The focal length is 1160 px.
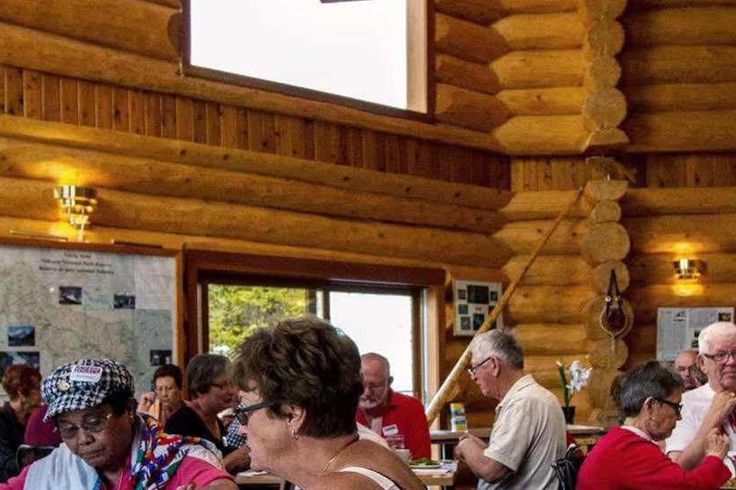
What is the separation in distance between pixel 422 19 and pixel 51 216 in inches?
158

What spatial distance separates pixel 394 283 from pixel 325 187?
1.11 m

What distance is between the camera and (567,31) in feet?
36.1

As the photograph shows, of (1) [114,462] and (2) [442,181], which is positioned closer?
(1) [114,462]

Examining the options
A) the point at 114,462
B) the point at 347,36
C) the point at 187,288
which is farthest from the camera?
the point at 347,36

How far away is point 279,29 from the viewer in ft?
31.2

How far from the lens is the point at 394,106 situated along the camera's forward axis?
400 inches

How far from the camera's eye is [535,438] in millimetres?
5748

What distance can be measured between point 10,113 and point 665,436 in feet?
16.2

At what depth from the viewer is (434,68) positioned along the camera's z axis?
10.4 meters

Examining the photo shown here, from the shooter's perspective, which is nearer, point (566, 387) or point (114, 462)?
point (114, 462)

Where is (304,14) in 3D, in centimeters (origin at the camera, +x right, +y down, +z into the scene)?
(-52, -187, 970)

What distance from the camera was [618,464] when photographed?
166 inches

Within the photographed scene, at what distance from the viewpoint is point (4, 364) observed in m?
7.43

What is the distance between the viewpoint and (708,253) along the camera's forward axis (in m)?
11.2

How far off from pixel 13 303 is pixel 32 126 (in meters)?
1.19

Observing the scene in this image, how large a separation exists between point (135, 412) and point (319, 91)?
611 cm

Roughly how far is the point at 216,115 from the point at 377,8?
2.39 m

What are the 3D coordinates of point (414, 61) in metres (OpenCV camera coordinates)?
(0.42, -1.61, 10.38)

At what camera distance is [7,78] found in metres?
7.69

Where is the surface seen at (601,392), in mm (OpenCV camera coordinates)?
(2146, 1362, 10602)

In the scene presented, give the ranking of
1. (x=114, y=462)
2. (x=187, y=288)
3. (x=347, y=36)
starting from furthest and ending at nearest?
1. (x=347, y=36)
2. (x=187, y=288)
3. (x=114, y=462)

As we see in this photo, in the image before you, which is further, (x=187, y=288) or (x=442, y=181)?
(x=442, y=181)
